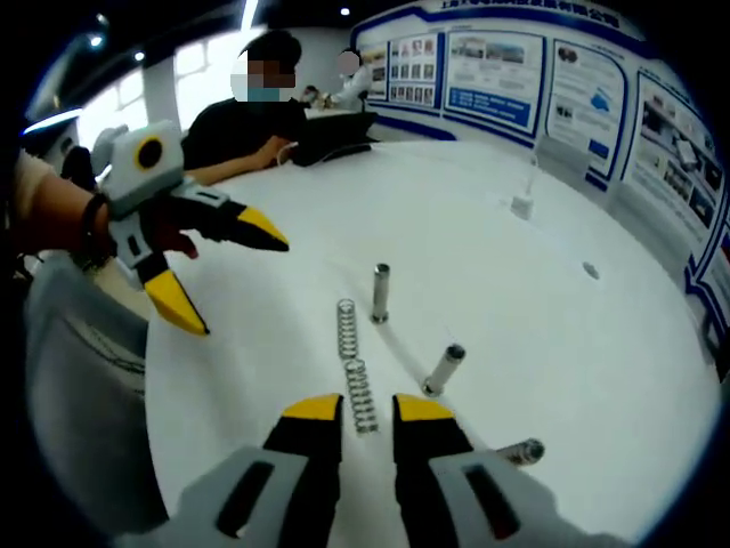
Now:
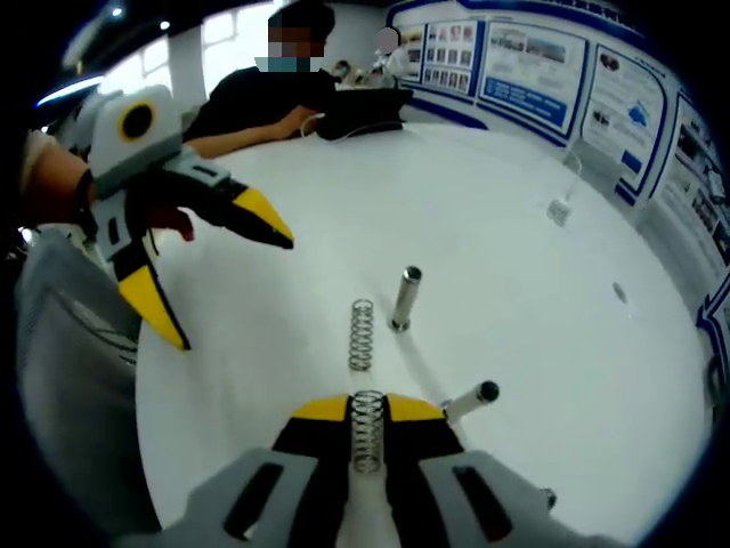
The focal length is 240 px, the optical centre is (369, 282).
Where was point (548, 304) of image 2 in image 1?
[514, 287]
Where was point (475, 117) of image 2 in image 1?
[442, 128]
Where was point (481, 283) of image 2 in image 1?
[449, 277]
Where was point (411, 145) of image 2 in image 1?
[380, 163]
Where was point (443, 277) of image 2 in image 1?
[414, 276]
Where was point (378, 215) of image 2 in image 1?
[353, 230]
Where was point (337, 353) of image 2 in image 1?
[328, 345]
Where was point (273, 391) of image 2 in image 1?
[276, 382]
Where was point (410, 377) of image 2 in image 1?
[392, 358]
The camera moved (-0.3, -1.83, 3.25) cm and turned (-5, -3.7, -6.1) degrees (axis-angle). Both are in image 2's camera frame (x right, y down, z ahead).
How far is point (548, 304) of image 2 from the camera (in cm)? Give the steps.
Match in image 1: (514, 287)
Lens distortion: too large to triangulate
Depth by eye ≈ 19.6 cm
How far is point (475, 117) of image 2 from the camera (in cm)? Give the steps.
Match in image 1: (442, 128)
Lens distortion: too large to triangulate
Depth by eye ≈ 212.0 cm
